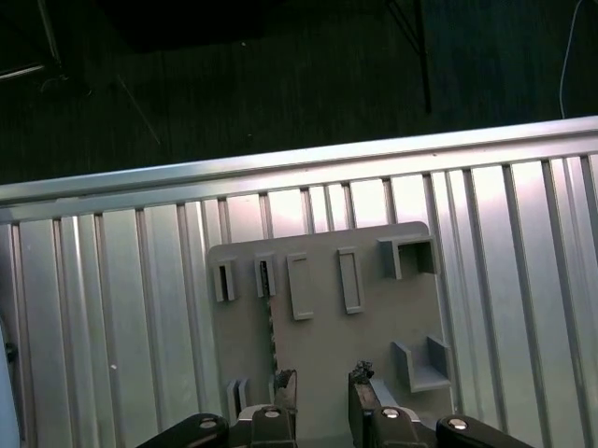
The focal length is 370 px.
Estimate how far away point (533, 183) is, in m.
0.36
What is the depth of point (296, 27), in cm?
119.2
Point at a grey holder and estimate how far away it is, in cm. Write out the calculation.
Location: (428, 373)
Edges: (397, 368), (450, 359)
Size in the image = sqrt((450 - 397)^2 + (368 - 359)^2) = 54 px
Actual size ≈ 4.5 cm
Depth = focal length * actual size / size in the image = 370 * 4.5 / 54 = 30.8 cm
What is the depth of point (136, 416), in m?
0.34
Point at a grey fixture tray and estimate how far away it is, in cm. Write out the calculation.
Location: (353, 298)
Edges: (218, 353), (440, 327)
Size in the image = sqrt((440 - 218)^2 + (353 - 327)^2) = 224 px
Actual size ≈ 20.7 cm
Depth = focal length * actual size / size in the image = 370 * 20.7 / 224 = 34.2 cm
